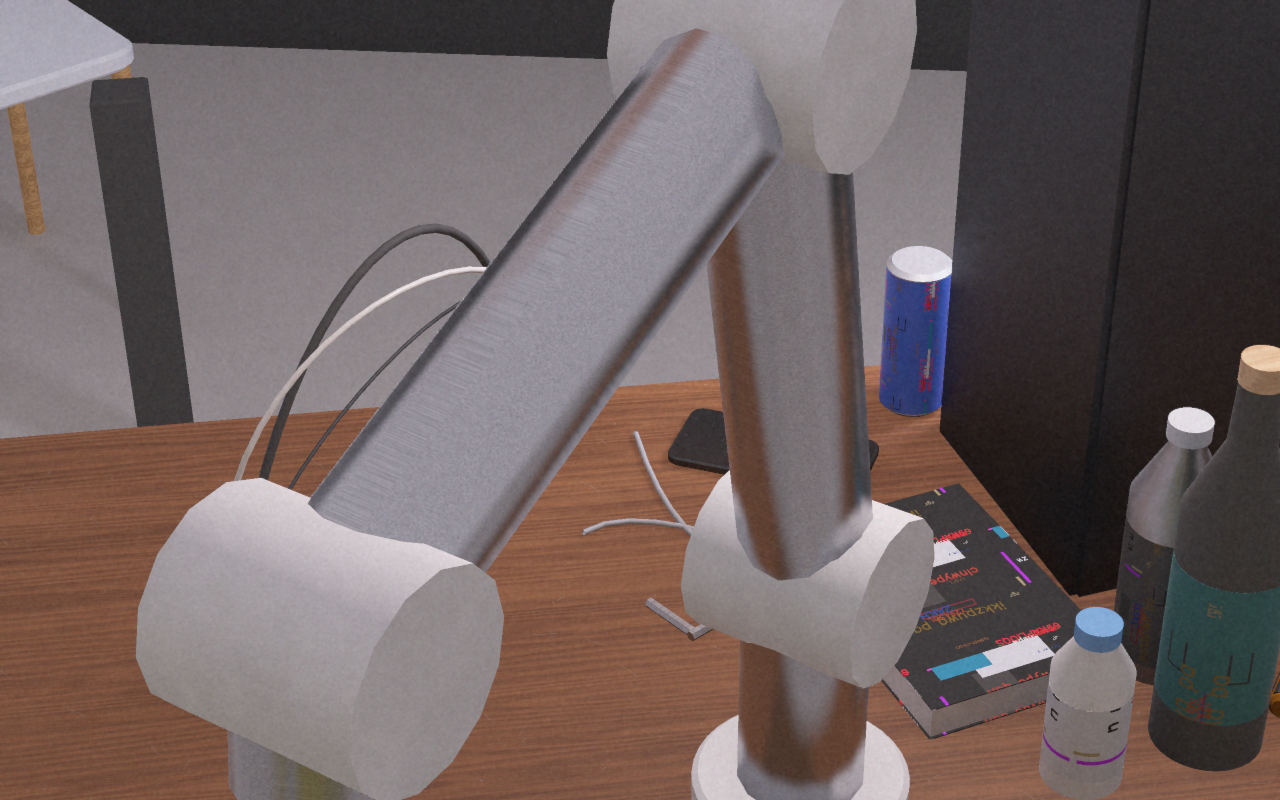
**Could you tell me how far apart the bottle at 1225,589 and the hex key at 677,620 really are?**
Around 0.40 m.

**Let me know the depth of the spot at pixel 851,718.**
Around 1.47 m.

**Next, the distance between the can at 914,330 and the spot at pixel 561,364.**
Around 0.86 m.

